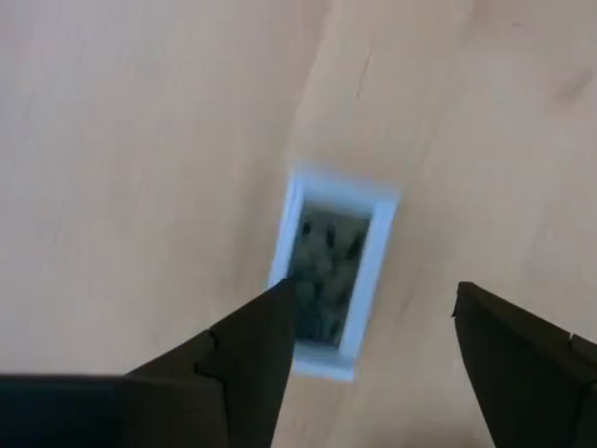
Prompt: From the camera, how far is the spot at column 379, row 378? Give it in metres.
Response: 0.142 metres

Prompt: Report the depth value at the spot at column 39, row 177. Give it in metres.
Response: 0.144 metres

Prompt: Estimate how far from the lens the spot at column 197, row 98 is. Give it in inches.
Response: 5.5 inches

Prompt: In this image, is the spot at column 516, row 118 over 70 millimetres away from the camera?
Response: yes

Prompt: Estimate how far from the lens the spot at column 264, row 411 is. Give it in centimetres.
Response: 7.8 centimetres

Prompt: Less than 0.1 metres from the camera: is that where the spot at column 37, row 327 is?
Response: no

